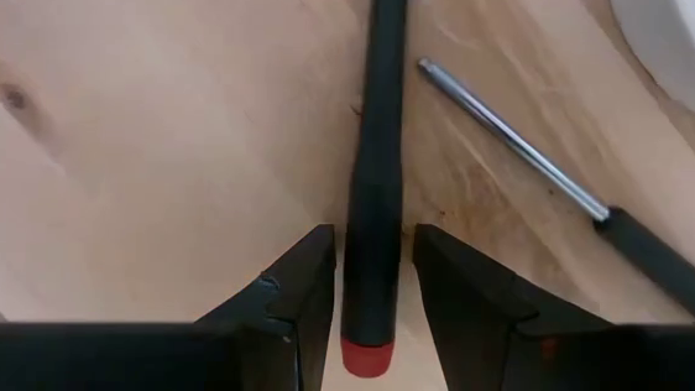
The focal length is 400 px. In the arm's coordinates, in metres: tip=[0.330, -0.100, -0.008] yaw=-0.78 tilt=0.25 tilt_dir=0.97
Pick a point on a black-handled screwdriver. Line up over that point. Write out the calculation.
Black-handled screwdriver: at (379, 131)
Going straight down, the gripper lands at: (383, 242)
Gap right in the image ≈ -0.001 m
Gap up in the image ≈ 0.030 m
Image right, in the arm's axes = (cos(yaw), sin(yaw)) = (cos(-0.78), sin(-0.78)) = (0.711, -0.703)
Image up, in the arm's axes = (-sin(yaw), cos(yaw)) = (0.703, 0.711)
Move = gap right × image right + gap up × image up = -0.001 × (0.711, -0.703) + 0.030 × (0.703, 0.711) = (0.020, 0.022) m
Target = tip + move = (0.330, -0.100) + (0.020, 0.022) = (0.350, -0.078) m
Distance to move = √(0.020² + 0.022²) = 0.030 m
Lined up to begin with (within 0.02 m)? 0.030 ≥ 0.02, so no
